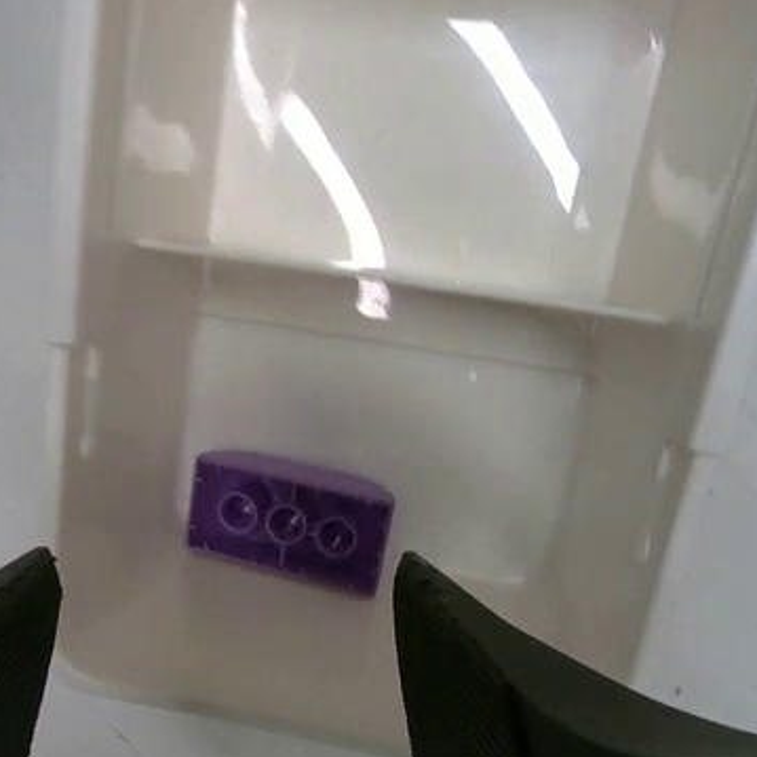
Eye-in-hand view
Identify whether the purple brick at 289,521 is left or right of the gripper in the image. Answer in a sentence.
Horizontally, the purple brick at 289,521 is offset from the gripper to the right.
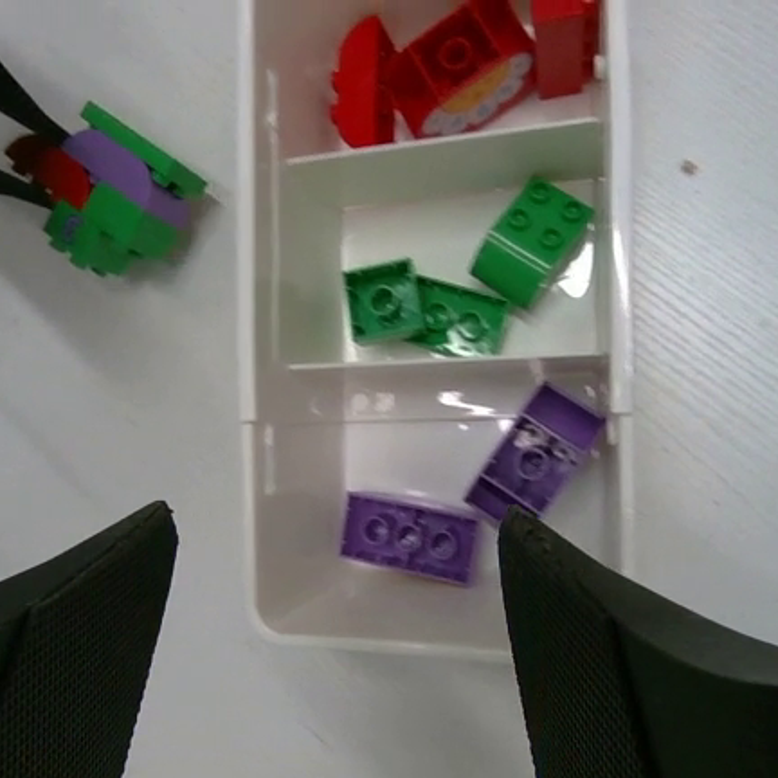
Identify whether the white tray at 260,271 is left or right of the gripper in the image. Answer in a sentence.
Horizontally, the white tray at 260,271 is offset from the gripper to the left.
